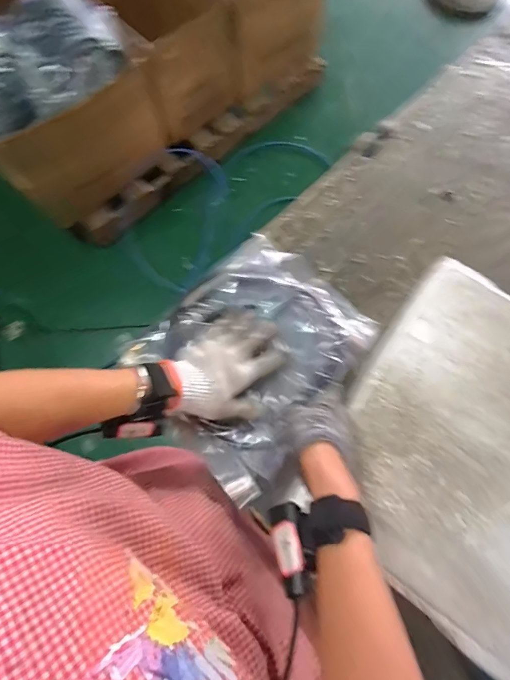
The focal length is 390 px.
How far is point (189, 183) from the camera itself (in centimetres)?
148.0

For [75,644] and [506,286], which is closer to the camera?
[75,644]

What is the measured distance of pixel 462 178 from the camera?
2.136 feet

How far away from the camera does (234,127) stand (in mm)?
1465

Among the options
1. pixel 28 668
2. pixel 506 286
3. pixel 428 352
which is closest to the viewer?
pixel 28 668

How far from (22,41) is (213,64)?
1.877 feet

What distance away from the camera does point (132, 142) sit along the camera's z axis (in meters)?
1.18

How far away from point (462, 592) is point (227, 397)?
327 millimetres

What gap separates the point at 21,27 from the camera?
0.97 m

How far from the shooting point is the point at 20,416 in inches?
13.62

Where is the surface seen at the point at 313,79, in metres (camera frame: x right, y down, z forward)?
(0.269, -1.193, 1.632)

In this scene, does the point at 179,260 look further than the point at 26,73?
Yes

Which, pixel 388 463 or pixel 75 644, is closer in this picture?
pixel 75 644

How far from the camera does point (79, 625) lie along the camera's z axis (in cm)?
21.5

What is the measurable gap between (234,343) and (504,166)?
59.8 cm

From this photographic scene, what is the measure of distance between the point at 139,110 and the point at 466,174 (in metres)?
0.93

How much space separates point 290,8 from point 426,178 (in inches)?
46.23

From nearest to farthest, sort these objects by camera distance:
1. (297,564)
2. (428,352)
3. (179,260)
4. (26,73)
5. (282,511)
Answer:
(297,564) → (282,511) → (428,352) → (26,73) → (179,260)

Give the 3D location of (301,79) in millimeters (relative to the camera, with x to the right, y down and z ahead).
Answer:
(197, -1098, 1506)

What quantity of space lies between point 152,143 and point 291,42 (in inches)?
30.55

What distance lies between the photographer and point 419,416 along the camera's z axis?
0.49 metres

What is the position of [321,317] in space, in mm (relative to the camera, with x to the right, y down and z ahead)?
(99, -36, 565)

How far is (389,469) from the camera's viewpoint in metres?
0.47
